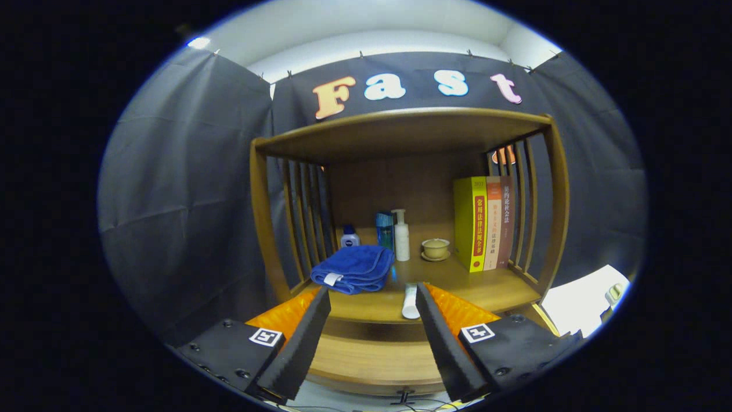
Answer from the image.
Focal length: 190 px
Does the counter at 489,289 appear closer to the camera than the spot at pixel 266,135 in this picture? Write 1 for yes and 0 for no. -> 1
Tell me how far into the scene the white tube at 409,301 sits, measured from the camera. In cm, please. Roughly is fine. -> about 29 centimetres
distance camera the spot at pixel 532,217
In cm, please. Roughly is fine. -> about 29 centimetres
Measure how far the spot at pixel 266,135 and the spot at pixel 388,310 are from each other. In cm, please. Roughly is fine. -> about 117 centimetres
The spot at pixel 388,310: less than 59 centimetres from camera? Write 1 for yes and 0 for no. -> 1
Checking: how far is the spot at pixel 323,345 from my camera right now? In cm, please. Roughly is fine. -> about 31 centimetres
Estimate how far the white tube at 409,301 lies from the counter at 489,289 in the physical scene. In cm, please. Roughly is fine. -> about 20 centimetres
